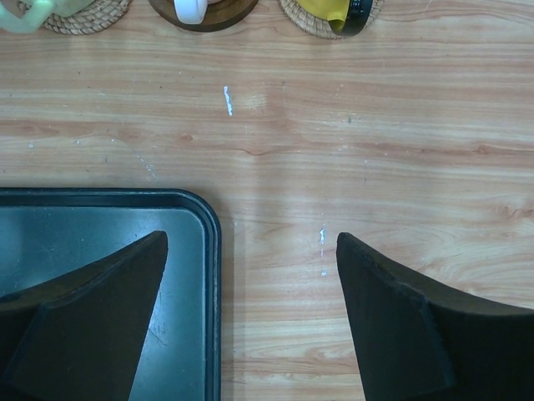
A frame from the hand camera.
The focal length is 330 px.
Tell me which way, left or right, the TCP should go for the black tray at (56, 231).
Left
Which way is the tan coaster at (314, 25), left or right of the gripper jaws?
Right
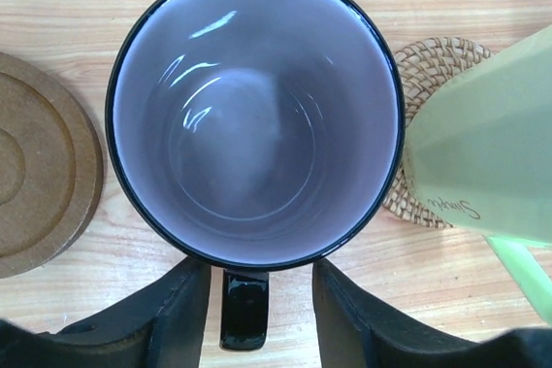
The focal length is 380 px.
Tell me which way, left or right, the TCP should go for the tan coaster at (24, 161).
Left
